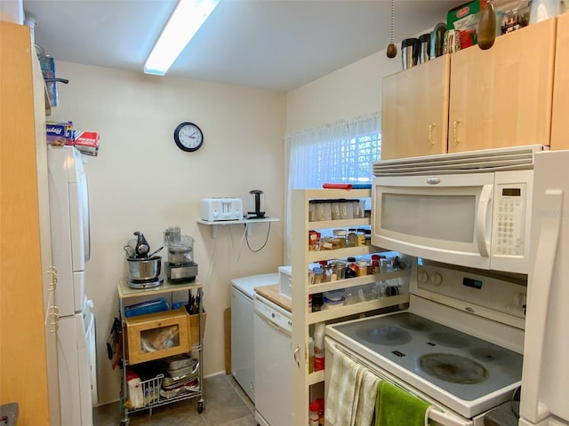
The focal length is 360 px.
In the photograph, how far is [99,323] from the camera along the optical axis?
274 centimetres

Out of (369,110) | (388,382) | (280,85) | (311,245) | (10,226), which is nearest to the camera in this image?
(10,226)

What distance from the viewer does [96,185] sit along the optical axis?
8.87ft

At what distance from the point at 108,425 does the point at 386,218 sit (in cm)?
241

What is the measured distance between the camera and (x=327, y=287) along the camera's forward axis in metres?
1.73

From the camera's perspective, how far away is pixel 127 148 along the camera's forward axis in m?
2.79

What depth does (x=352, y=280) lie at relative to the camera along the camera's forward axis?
1.80 m

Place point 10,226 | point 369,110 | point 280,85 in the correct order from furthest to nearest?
point 280,85 > point 369,110 > point 10,226

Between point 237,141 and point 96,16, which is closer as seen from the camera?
point 96,16

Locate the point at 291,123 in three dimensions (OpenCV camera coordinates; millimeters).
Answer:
(63, -849, 3406)

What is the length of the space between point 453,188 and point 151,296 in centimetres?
245

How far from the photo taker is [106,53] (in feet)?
7.82

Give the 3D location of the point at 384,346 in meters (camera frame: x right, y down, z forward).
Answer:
(0.43, 0.58, 1.55)

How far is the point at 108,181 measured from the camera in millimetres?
2730

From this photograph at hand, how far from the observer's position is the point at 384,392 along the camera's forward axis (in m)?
1.34

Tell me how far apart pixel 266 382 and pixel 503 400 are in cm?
154

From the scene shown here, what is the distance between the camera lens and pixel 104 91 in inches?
106

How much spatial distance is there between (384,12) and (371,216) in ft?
3.45

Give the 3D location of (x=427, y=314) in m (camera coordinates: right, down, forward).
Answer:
(0.75, 0.53, 1.88)

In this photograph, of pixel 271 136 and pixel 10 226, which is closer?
pixel 10 226

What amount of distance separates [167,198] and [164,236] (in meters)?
0.32

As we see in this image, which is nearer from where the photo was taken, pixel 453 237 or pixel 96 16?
pixel 453 237

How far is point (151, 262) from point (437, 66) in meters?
2.16
